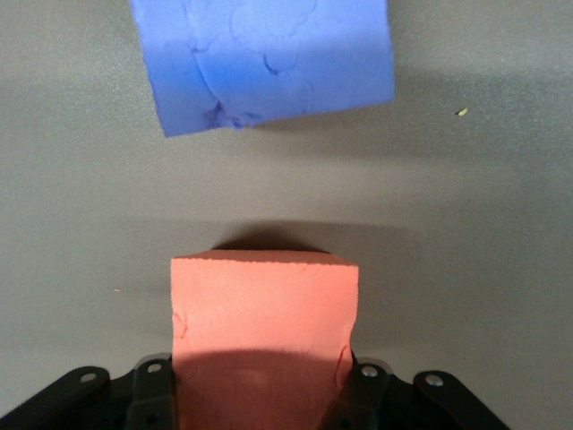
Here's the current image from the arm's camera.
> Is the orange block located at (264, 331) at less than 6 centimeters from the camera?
no
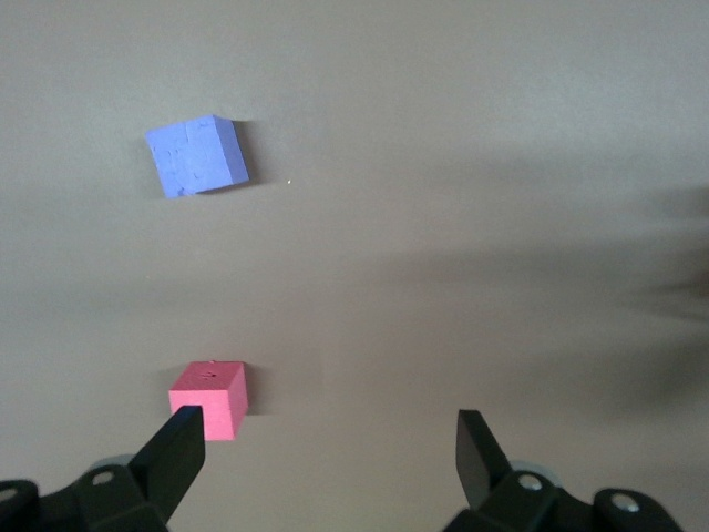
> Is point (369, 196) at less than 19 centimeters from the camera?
no
